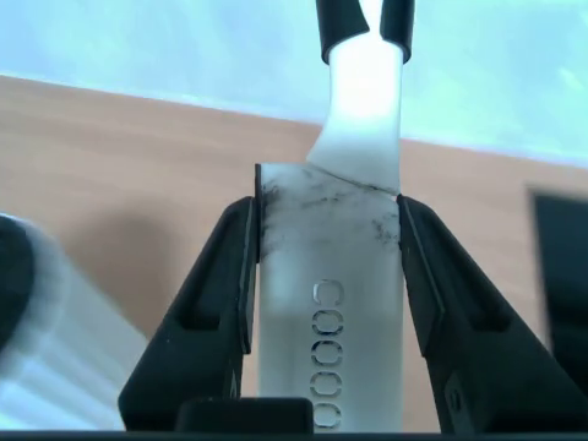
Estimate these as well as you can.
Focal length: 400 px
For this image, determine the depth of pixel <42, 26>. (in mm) 601mm
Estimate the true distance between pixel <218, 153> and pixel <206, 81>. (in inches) 4.2in
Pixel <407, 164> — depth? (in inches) 21.5in
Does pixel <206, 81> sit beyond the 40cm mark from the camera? Yes
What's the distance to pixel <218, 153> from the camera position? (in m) 0.607m
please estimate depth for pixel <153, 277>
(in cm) 46.2cm
